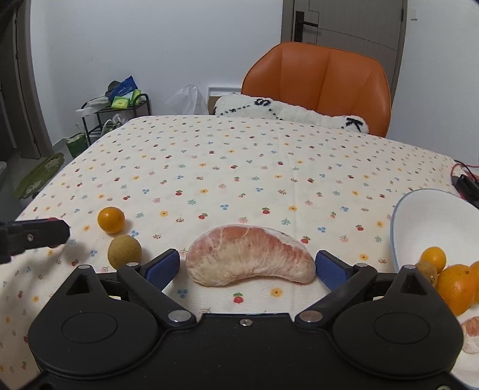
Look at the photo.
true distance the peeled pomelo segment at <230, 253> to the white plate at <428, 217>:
19 centimeters
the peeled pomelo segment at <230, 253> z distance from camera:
14 centimeters
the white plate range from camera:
16 centimeters
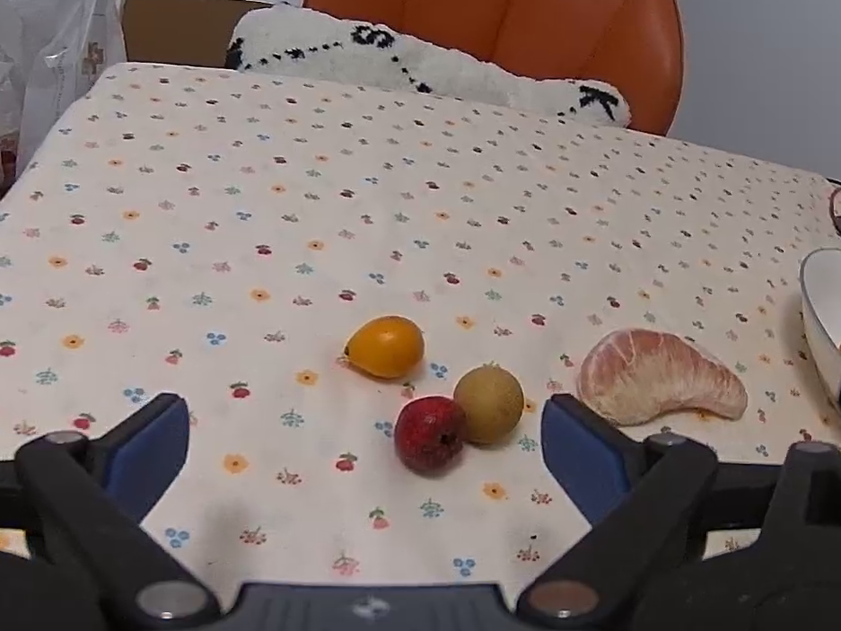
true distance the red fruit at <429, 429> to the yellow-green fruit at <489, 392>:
3 centimeters
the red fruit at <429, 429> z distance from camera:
21 centimeters
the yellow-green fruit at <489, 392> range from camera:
23 centimeters
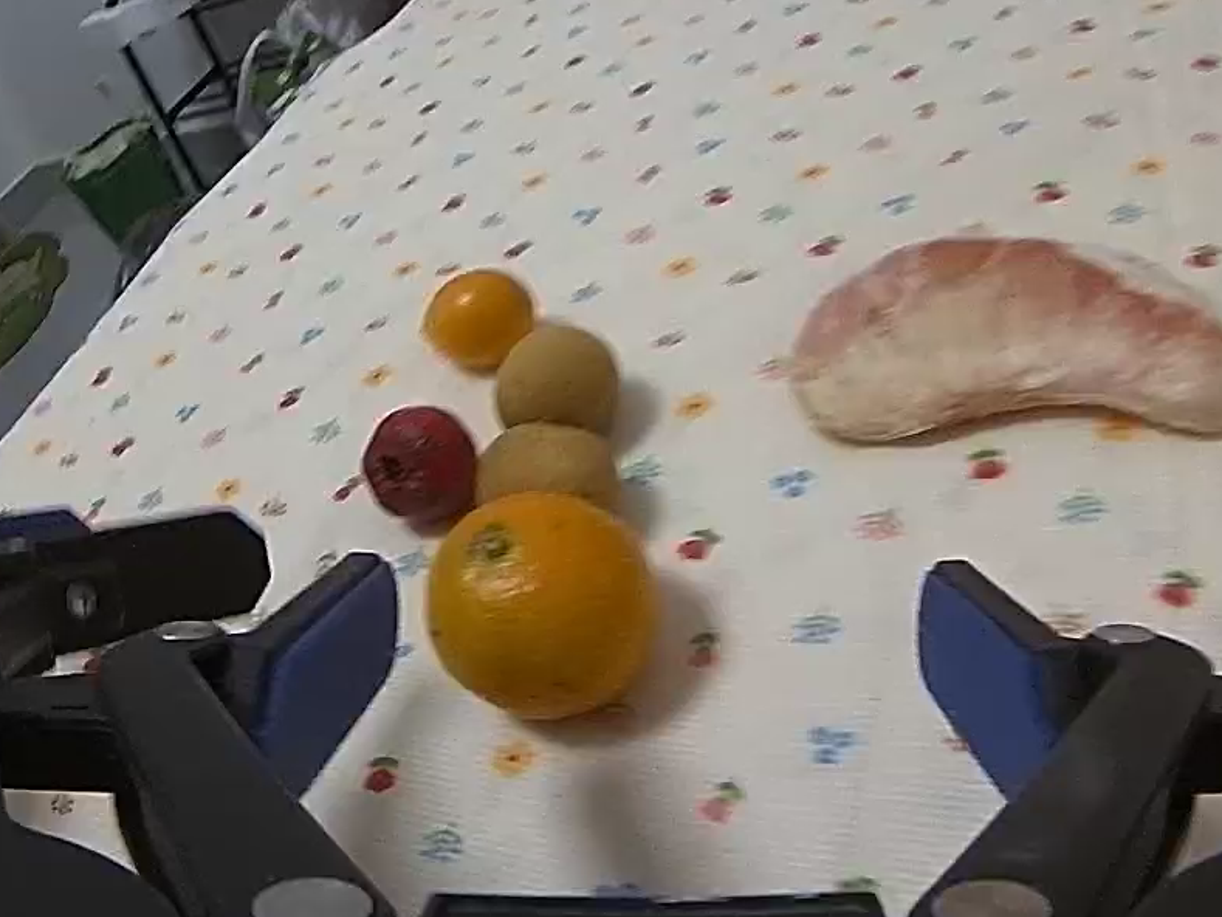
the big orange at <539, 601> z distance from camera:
18 centimeters
